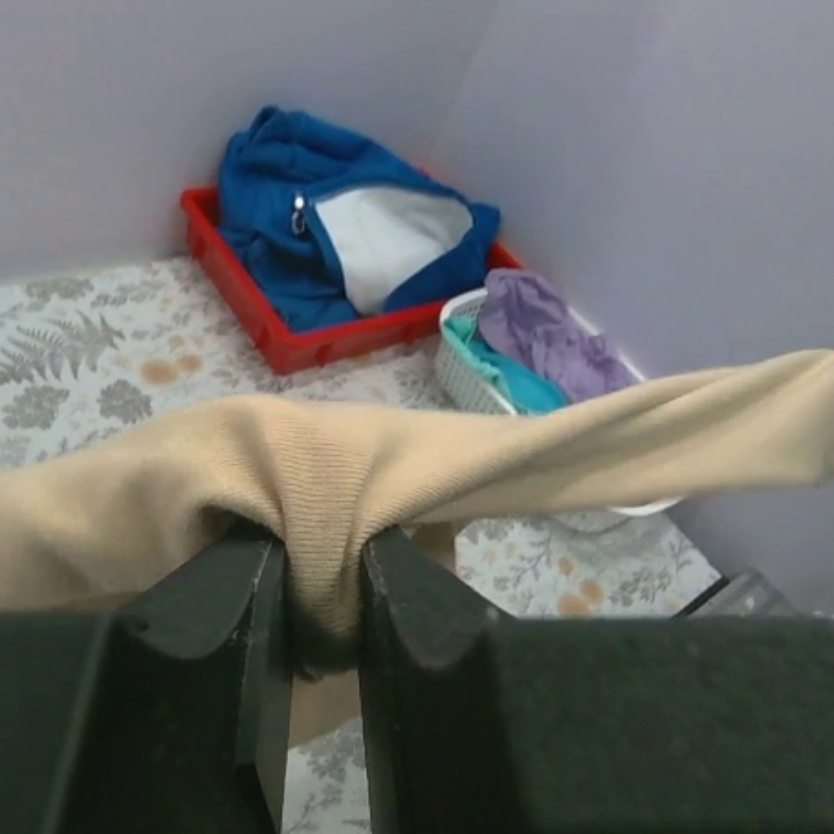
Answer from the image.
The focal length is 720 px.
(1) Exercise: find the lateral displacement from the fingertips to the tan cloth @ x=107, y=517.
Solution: left by 0.041 m
